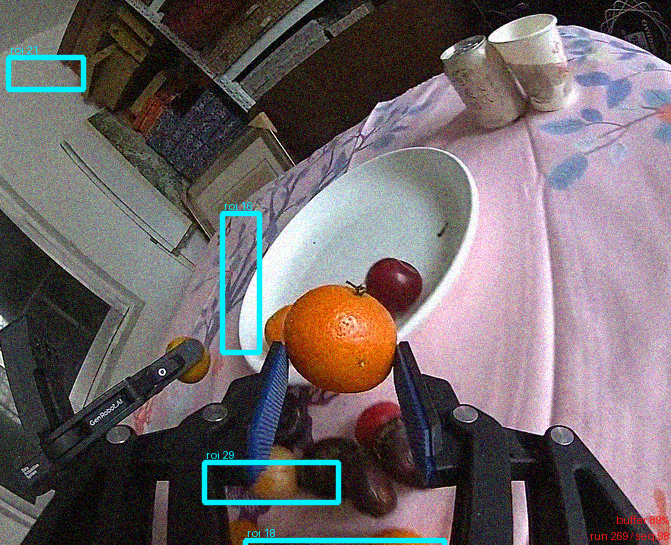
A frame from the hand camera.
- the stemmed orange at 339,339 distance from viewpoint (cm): 11
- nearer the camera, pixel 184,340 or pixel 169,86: pixel 184,340
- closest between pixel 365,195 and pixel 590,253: pixel 590,253
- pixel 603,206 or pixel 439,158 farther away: pixel 439,158
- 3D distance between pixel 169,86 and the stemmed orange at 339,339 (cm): 177
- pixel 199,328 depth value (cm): 49
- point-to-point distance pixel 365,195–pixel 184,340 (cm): 24
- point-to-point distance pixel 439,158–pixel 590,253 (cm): 16
